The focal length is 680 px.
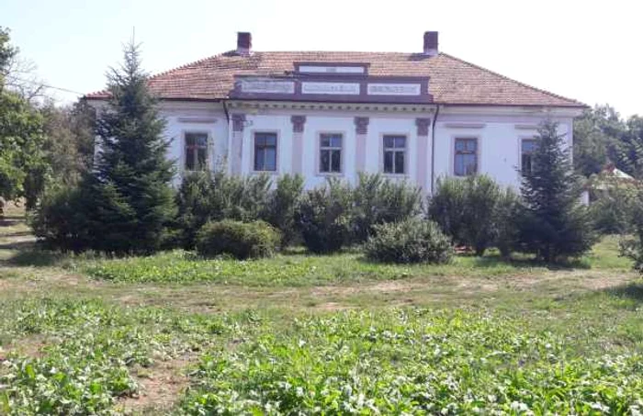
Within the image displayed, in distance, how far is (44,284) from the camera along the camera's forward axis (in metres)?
13.8

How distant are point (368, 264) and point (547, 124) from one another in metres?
7.26

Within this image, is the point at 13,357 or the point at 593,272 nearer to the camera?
the point at 13,357

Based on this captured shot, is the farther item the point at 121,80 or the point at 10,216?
the point at 10,216

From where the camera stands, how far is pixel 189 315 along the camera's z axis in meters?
9.88

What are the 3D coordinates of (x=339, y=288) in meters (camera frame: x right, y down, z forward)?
(0.37, 1.66, 13.87)

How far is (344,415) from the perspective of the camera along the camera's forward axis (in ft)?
16.4

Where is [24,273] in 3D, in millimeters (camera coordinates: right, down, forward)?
(-6737, 1479, 15320)

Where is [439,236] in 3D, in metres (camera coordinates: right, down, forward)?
(3.14, 0.76, 18.00)

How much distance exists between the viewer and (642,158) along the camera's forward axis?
14273mm

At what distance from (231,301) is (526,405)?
7302 millimetres

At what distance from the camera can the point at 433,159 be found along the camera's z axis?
2834 centimetres

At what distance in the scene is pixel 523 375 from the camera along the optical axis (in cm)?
614

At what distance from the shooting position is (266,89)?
27.8 m

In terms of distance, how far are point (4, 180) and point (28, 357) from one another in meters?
21.4

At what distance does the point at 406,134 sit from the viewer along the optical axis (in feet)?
92.1

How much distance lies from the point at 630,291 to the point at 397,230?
6.36 metres

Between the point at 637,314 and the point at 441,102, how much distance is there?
731 inches

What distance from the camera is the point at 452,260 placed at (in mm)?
18219

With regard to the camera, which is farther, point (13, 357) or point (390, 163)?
point (390, 163)

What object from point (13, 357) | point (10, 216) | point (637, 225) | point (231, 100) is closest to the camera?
point (13, 357)

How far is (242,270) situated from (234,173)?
39.3 feet

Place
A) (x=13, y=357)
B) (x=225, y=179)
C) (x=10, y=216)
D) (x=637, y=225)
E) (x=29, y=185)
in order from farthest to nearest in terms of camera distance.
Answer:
(x=10, y=216)
(x=29, y=185)
(x=225, y=179)
(x=637, y=225)
(x=13, y=357)
